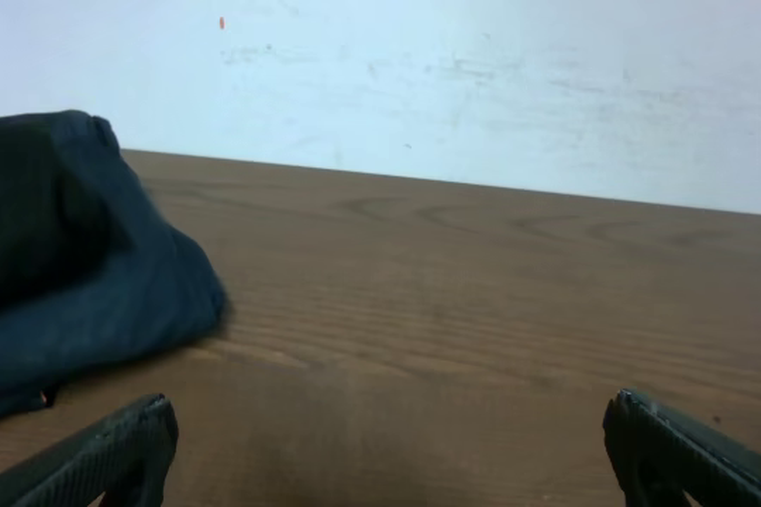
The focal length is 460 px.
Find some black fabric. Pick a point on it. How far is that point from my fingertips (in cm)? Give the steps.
Where the fingertips would meet: at (388, 415), depth ≈ 9.5 cm
Black fabric: at (24, 223), depth ≈ 22.5 cm
Ahead = object depth - fingertip depth = 22.5 - 9.5 = 13.0 cm
Right of the fingertips ≈ -18.2 cm
Down from the fingertips ≈ -4.9 cm
Total distance = sqrt(ahead^2 + right^2 + down^2) = sqrt(13.0^2 + (-18.2)^2 + (-4.9)^2) = 22.9 cm
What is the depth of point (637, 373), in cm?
35.0
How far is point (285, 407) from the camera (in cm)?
29.0
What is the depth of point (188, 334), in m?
0.30
